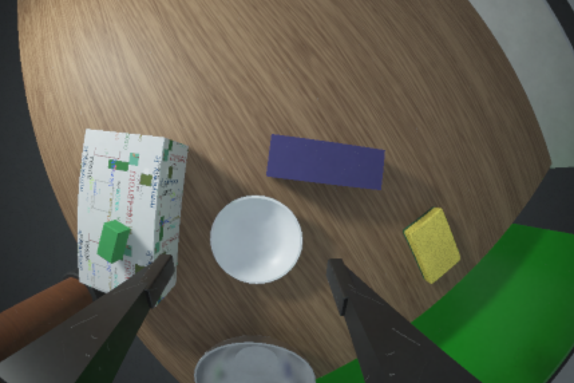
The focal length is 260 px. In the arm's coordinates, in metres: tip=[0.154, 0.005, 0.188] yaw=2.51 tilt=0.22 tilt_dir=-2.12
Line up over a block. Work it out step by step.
Block: at (325, 162)
Spot straight below the gripper: (263, 212)
Gap right in the picture: about 0.072 m
Gap up in the picture: about 0.064 m
Picture right, in the arm's axes = (cos(yaw), sin(yaw)) = (cos(2.51), sin(2.51)) = (-0.807, 0.590)
Picture up, in the arm's axes = (-sin(yaw), cos(yaw)) = (-0.590, -0.807)
Move = gap right * picture right + gap up * picture up = 0.072 * (-0.807, 0.590) + 0.064 * (-0.590, -0.807) = (-0.096, -0.009) m
Target = tip + move = (0.154, 0.005) + (-0.096, -0.009) = (0.058, -0.004) m
Length of the move = sqrt((-0.096)^2 + (-0.009)^2) = 0.096 m
Lined up already (within 0.02 m)? 0.096 >= 0.02, so no
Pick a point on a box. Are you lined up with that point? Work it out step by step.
Box: at (129, 197)
Spot straight below the gripper: (263, 212)
Gap right in the picture: about -0.150 m
Gap up in the picture: about 0.023 m
Picture right, in the arm's axes = (cos(yaw), sin(yaw)) = (cos(2.51), sin(2.51)) = (-0.807, 0.590)
Picture up, in the arm's axes = (-sin(yaw), cos(yaw)) = (-0.590, -0.807)
Move = gap right * picture right + gap up * picture up = -0.150 * (-0.807, 0.590) + 0.023 * (-0.590, -0.807) = (0.107, -0.107) m
Target = tip + move = (0.154, 0.005) + (0.107, -0.107) = (0.261, -0.102) m
Length of the move = sqrt(0.107^2 + (-0.107)^2) = 0.151 m
Lined up (within 0.02 m)? 0.151 >= 0.02, so no
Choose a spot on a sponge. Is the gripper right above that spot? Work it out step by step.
Sponge: at (432, 244)
Spot straight below the gripper: (263, 212)
Gap right in the picture: about 0.245 m
Gap up in the picture: about -0.052 m
Picture right, in the arm's axes = (cos(yaw), sin(yaw)) = (cos(2.51), sin(2.51)) = (-0.807, 0.590)
Picture up, in the arm's axes = (-sin(yaw), cos(yaw)) = (-0.590, -0.807)
Move = gap right * picture right + gap up * picture up = 0.245 * (-0.807, 0.590) + (-0.052) * (-0.590, -0.807) = (-0.167, 0.187) m
Target = tip + move = (0.154, 0.005) + (-0.167, 0.187) = (-0.013, 0.192) m
Length of the move = sqrt((-0.167)^2 + 0.187^2) = 0.251 m
Lined up (within 0.02 m)? 0.251 >= 0.02, so no
